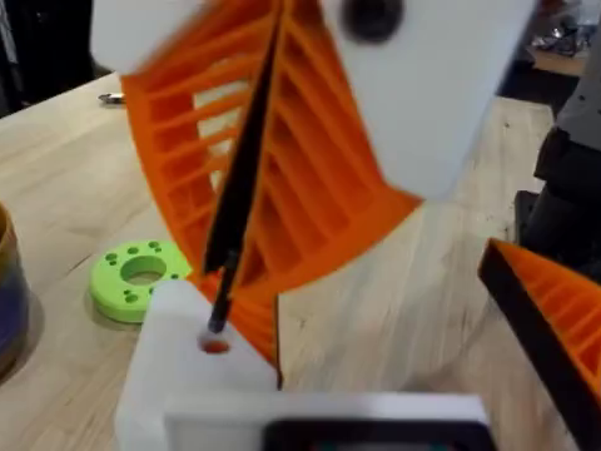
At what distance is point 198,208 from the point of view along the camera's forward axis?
137 mm

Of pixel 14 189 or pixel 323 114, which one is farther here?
pixel 14 189

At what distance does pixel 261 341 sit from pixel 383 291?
0.30 metres

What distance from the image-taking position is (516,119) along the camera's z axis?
2.624ft

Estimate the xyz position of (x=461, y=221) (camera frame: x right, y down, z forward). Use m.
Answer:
(0.180, -0.005, 0.525)

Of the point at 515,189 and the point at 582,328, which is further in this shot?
the point at 515,189

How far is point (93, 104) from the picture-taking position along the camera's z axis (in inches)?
27.77

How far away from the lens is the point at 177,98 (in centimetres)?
12.8

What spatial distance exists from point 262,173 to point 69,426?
25.8cm

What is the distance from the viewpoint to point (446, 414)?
99 mm

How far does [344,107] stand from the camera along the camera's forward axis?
10.4 cm

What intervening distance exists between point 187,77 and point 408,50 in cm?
6.2

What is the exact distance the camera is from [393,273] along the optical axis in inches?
17.23

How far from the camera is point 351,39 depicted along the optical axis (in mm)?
94

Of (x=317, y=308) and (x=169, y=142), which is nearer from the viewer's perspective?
(x=169, y=142)

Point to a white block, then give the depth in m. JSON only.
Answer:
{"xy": [177, 363], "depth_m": 0.110}

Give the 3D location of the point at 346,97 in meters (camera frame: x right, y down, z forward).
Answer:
(0.010, -0.029, 0.103)
